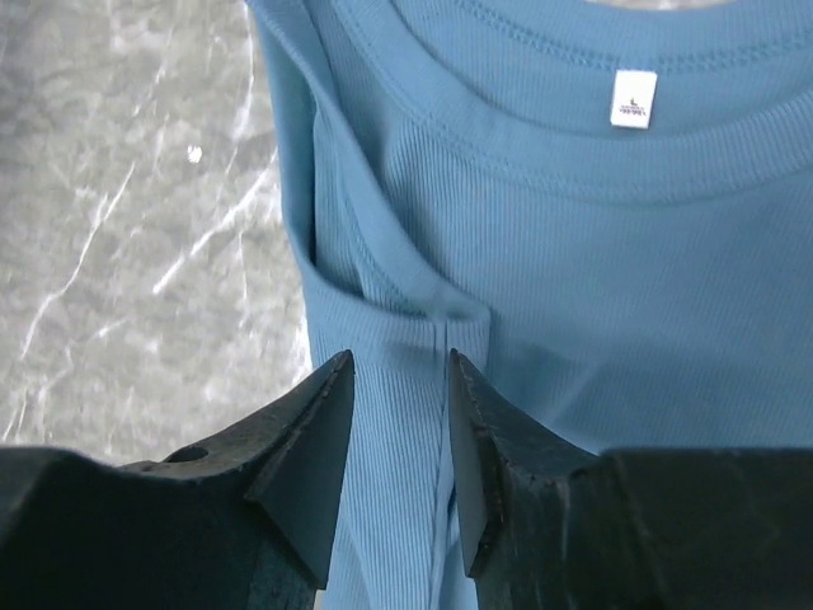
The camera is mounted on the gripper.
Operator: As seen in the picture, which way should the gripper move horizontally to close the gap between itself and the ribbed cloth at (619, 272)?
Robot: right
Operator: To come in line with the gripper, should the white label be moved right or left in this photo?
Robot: left
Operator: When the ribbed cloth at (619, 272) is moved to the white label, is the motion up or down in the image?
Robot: up
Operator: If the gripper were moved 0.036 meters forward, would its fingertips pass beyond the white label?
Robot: nope
